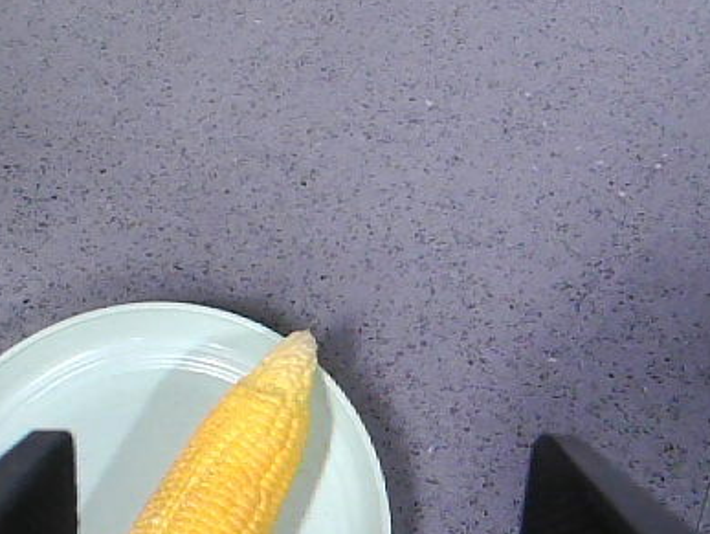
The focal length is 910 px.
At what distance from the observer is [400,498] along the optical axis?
0.383 m

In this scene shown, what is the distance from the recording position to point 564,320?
1.388 feet

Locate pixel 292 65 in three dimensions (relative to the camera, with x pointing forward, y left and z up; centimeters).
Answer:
(49.4, 3.4, 11.0)

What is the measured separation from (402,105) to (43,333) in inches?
8.59

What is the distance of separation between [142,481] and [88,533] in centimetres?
2.9

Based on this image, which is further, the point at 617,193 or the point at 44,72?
the point at 44,72

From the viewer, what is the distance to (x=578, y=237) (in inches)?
17.48

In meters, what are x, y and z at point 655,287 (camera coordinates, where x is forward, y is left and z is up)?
(0.432, -0.139, -0.010)

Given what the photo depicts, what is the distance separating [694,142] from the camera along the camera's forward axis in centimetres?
47.2

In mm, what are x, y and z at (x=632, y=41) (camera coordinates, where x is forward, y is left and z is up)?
(502, -149, 122)

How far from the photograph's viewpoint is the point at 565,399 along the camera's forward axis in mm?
404

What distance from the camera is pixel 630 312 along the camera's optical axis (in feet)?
1.395

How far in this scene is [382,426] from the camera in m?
0.397

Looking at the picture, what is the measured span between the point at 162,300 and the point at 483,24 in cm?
23.5

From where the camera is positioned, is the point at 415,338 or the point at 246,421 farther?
the point at 415,338

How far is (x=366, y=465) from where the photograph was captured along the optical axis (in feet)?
1.194

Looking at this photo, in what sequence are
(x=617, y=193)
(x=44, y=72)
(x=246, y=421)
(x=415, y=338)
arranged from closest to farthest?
(x=246, y=421) < (x=415, y=338) < (x=617, y=193) < (x=44, y=72)

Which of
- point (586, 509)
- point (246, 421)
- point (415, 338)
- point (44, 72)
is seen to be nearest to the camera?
point (586, 509)

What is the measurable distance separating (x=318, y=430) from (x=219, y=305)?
82mm

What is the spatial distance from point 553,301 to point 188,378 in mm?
171

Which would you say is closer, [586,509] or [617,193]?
[586,509]

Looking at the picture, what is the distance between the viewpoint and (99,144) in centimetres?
46.7

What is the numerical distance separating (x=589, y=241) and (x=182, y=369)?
0.202m
